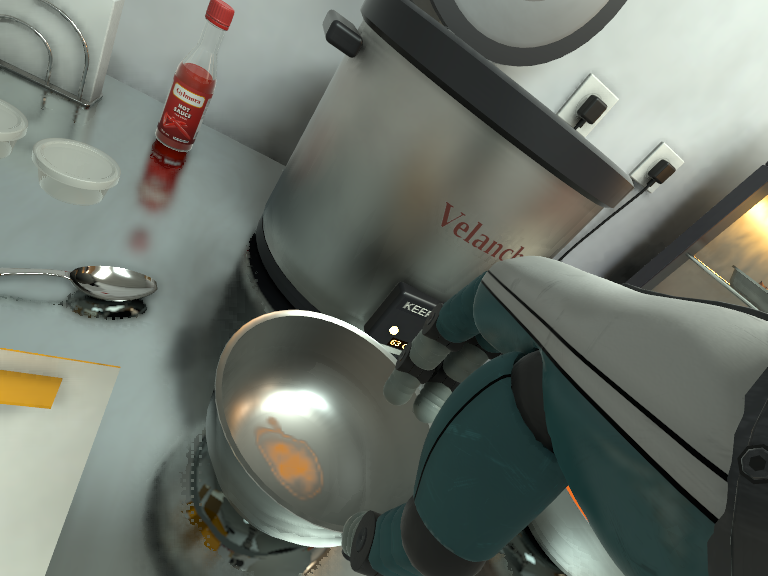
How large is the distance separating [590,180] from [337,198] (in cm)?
22.4

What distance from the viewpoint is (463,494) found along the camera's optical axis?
0.088 meters

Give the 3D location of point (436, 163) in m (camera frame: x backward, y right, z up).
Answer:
(-0.353, 0.044, 0.105)

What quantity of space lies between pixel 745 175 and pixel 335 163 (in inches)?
39.98

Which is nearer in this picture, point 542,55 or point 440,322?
point 440,322

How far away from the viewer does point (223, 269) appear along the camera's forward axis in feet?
1.453

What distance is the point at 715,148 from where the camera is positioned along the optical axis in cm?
88.0

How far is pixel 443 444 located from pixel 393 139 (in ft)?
1.030

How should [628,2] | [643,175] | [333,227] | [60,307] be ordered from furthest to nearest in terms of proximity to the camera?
[643,175] → [628,2] → [333,227] → [60,307]

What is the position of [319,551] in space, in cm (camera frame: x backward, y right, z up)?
(-29.0, -4.5, -18.2)

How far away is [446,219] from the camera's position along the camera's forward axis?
1.220ft

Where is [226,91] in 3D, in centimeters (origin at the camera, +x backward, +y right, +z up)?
(-67.5, -25.3, 31.6)

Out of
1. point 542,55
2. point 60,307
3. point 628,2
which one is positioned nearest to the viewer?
point 60,307

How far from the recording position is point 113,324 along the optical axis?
1.067 ft

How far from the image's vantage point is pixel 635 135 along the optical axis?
2.733 ft

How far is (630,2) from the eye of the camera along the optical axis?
681mm

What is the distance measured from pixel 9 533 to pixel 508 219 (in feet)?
1.181

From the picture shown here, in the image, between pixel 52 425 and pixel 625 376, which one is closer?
pixel 625 376

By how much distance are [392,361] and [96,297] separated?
0.775ft

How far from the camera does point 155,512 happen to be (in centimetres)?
25.2

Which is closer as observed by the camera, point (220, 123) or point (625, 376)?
point (625, 376)

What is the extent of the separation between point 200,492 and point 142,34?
64.8cm

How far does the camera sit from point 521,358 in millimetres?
94
